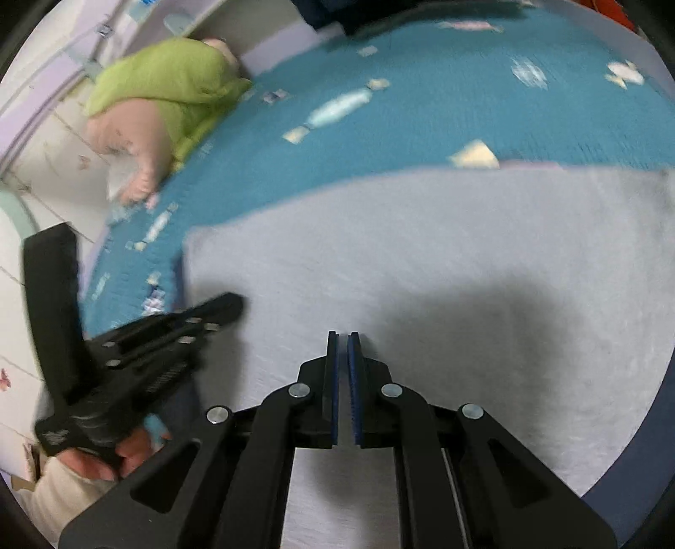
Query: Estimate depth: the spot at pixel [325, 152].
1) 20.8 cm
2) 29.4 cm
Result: 2
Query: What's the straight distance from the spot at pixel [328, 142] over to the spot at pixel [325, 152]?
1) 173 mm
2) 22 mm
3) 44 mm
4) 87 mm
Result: 2
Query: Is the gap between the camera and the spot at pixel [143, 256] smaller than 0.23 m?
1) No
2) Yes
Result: 1
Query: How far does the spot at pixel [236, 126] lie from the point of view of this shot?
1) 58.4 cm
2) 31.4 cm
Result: 1
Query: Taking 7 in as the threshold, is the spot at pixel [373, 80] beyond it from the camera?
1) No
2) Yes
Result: 2
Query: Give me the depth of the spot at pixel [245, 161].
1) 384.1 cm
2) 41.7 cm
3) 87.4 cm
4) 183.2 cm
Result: 2
